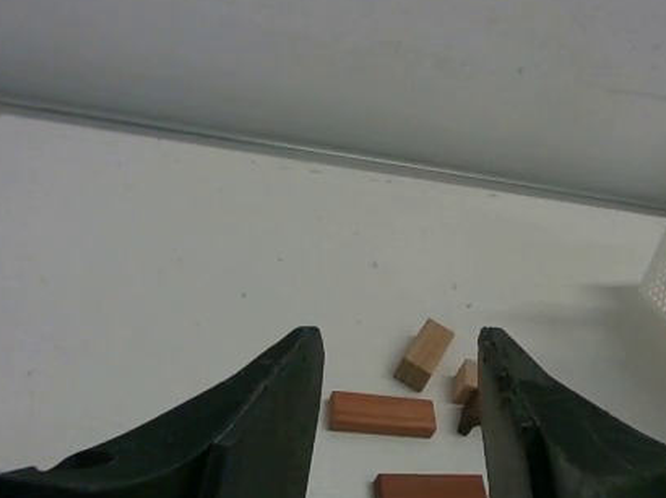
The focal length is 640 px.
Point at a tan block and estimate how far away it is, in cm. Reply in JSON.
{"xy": [424, 354], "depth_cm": 55.7}
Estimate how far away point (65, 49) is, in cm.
67.3
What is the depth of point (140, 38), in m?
0.680
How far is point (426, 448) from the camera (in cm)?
52.6
